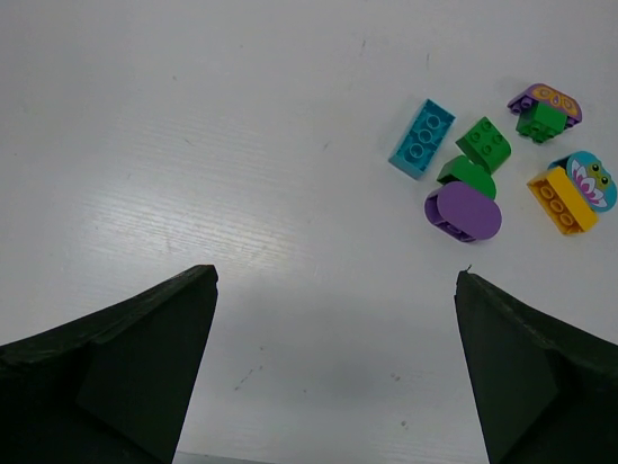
- Were the green brick at pixel (483, 142) moved across to the gripper's other side, would it appear right of the gripper in the image?
[A] no
[B] yes
- A
- In the picture, is moving to the teal brick at pixel (421, 137) from the centre a move away from or towards the left edge?
[A] towards
[B] away from
- B
- Shove the orange brick at pixel (557, 199) away from the teal brick at pixel (421, 137): does it go left or right in this picture?
[A] right
[B] left
- A
